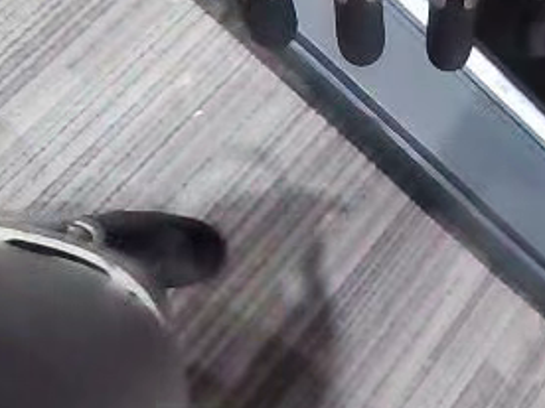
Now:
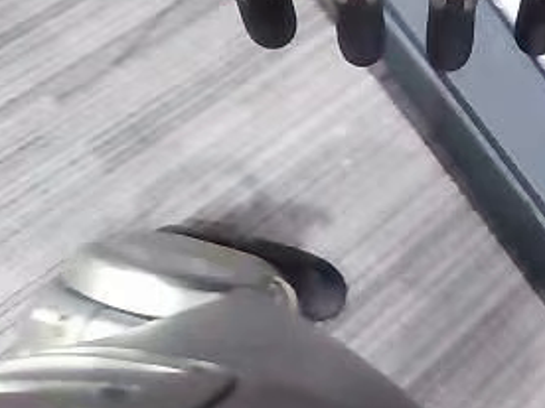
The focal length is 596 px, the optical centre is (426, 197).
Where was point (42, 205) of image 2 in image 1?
out of view
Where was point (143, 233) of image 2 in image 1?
out of view
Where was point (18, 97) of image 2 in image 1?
out of view
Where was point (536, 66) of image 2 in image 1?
out of view
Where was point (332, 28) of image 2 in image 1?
out of view
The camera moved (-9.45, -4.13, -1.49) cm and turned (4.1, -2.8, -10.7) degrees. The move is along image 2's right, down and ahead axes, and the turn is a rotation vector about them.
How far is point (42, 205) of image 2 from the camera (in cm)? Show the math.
Same point in image 1: out of view, so can't triangulate
Depth by eye ≈ 53.2 cm
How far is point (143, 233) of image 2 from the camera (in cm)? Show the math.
Same point in image 1: out of view, so can't triangulate
Depth by eye ≈ 54.1 cm
